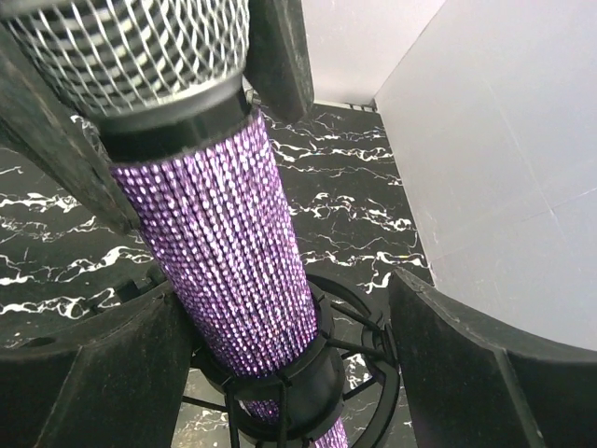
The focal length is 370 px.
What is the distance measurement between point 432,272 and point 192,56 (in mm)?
678

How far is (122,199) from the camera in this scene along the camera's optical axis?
0.253ft

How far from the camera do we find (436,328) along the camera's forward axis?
0.096m

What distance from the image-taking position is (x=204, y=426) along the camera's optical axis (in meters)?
0.438

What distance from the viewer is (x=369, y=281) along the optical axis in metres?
0.617

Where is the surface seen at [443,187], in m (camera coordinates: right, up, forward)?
(0.261, 0.073, 0.659)

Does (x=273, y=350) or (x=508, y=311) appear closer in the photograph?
(x=273, y=350)

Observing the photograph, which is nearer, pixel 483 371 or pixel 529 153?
pixel 483 371

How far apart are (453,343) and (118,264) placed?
47.9cm

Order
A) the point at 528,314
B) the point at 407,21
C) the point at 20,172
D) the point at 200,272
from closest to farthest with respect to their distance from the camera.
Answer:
the point at 200,272 < the point at 20,172 < the point at 528,314 < the point at 407,21

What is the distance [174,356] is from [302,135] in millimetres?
625

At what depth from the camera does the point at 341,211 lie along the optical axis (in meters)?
0.658

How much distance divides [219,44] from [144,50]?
0.015 metres

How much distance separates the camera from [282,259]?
0.104 metres

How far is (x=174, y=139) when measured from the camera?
0.242 ft

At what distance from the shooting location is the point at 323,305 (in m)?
0.135

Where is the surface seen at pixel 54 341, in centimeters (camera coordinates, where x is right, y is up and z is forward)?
(-5.1, -2.4, 7.5)
